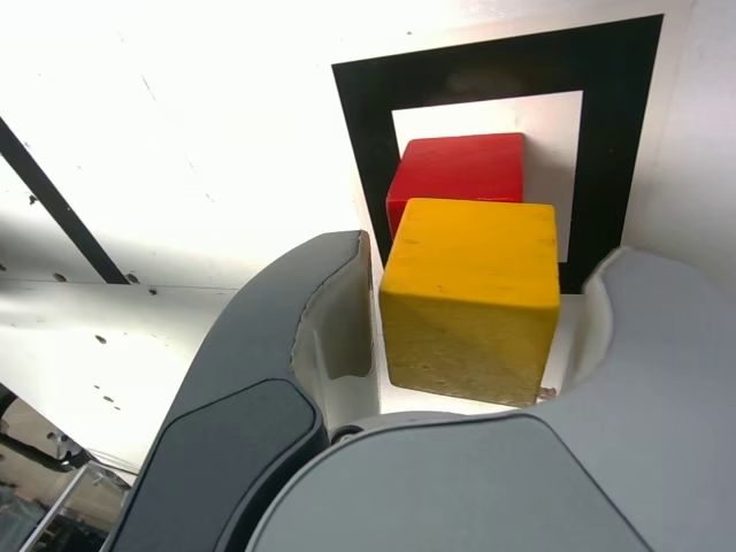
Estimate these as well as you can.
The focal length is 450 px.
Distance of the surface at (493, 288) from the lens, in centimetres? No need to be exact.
10 cm
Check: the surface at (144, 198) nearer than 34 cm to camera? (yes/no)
Yes
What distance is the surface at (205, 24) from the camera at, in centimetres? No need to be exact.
15 cm
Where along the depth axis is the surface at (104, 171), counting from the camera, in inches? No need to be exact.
9 in
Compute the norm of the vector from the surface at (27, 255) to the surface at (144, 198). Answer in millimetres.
132 mm
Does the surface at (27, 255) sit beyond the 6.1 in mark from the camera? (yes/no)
Yes
